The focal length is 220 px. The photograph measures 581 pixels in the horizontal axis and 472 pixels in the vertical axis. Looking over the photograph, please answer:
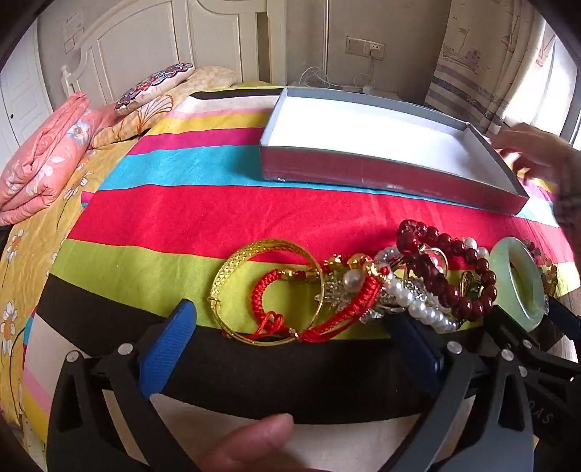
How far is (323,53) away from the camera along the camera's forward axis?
69.0cm

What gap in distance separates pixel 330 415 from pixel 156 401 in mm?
90

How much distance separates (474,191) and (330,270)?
0.16 m

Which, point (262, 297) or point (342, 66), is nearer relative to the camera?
point (262, 297)

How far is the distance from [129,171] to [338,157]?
0.712ft

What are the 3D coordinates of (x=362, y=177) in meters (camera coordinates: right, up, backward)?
(0.056, 0.048, -0.161)

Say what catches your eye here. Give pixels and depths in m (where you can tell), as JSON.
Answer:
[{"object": "green jade bangle", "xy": [523, 309]}, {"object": "gold bangle", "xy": [232, 269]}, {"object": "striped bedspread", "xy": [181, 218], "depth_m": 0.152}, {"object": "red braided cord bracelet", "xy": [261, 291]}, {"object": "folded pink quilt", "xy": [39, 163]}]

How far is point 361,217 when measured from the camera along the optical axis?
15.3cm

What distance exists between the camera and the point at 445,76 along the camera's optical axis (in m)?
0.49

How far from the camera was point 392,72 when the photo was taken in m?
0.72

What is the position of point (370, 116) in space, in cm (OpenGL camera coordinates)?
(10.5, 16.0, -24.7)

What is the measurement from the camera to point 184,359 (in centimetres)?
9.6

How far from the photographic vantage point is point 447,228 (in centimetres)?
14.8

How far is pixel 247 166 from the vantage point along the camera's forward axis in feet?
0.61

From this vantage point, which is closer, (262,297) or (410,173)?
(262,297)

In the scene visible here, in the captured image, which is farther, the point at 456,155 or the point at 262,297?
the point at 456,155

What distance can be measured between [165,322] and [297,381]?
66 millimetres

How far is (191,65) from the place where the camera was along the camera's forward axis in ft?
2.14
